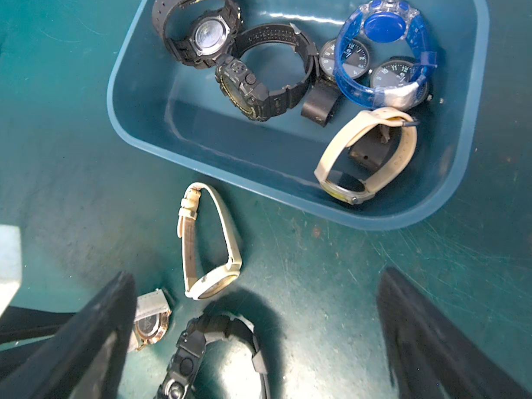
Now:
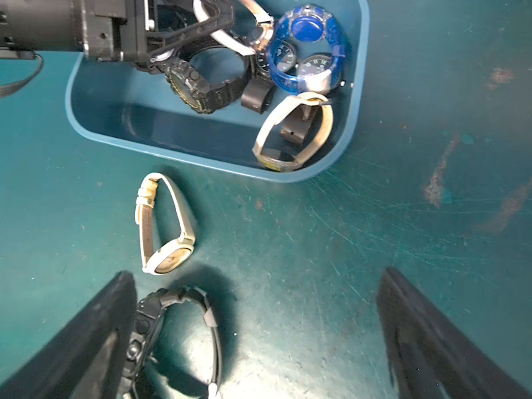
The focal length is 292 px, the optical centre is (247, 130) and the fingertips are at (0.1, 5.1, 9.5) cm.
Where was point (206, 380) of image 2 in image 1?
out of view
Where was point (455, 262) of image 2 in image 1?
out of view
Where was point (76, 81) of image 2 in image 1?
[119, 76]
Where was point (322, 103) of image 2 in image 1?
[406, 124]
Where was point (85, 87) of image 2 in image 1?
[128, 82]
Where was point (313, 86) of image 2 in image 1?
[393, 101]
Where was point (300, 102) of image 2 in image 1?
[379, 121]
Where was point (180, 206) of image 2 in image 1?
[225, 222]
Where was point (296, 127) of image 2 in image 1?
[372, 150]
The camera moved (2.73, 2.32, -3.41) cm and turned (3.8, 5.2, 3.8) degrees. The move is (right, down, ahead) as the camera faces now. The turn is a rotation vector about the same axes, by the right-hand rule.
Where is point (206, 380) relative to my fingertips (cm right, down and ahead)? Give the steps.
In image 1: out of view, so can't triangulate
Depth ≈ 22.0 cm
Right of the camera ≈ -3.1 cm
Down from the camera ≈ 17.7 cm
Offset = (right, down, depth) - fingertips = (-3.1, 17.7, 22.0) - (0.1, 5.1, 9.5) = (-3.2, 12.6, 12.5) cm
Would closing now pinch that exact spot? no
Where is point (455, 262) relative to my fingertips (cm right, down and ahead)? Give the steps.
In image 1: out of view, so can't triangulate
Depth ≈ 20.8 cm
Right of the camera ≈ 14.9 cm
Down from the camera ≈ 8.8 cm
Offset = (right, down, depth) - fingertips = (14.9, 8.8, 20.8) - (0.1, 5.1, 9.5) = (14.8, 3.7, 11.3) cm
Would closing now pinch that exact spot? no
